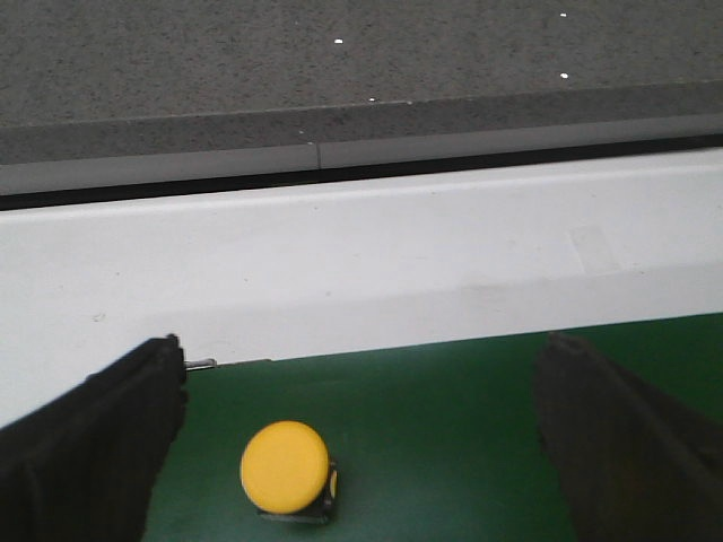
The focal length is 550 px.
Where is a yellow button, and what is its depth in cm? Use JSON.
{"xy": [285, 460], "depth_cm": 24.6}
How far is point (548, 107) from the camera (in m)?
0.458
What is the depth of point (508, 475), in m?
0.308
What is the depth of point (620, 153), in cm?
53.6
